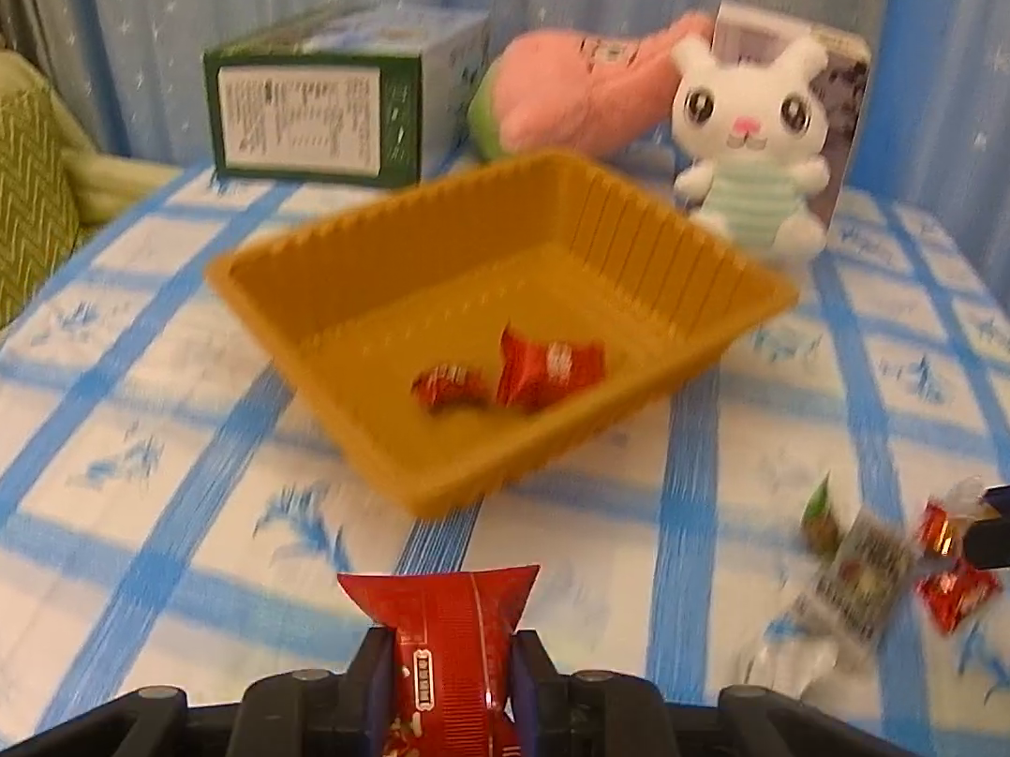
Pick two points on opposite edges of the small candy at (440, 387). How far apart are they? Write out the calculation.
Physical size ≈ 4.0 cm
Edge pixels: (413, 391), (485, 382)
Size in pixels = sqrt((485 - 413)^2 + (391 - 382)^2) = 73 px
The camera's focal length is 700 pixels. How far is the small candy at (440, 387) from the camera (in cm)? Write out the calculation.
Distance from the camera = focal length * physical size / size in pixels = 700 * 4.0 / 73 = 38.4 cm
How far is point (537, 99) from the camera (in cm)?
52.3
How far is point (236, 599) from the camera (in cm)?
30.0
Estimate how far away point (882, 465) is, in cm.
36.1
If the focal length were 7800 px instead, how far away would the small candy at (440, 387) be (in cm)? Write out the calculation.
Distance from the camera = focal length * physical size / size in pixels = 7800 * 4.0 / 73 = 427.4 cm
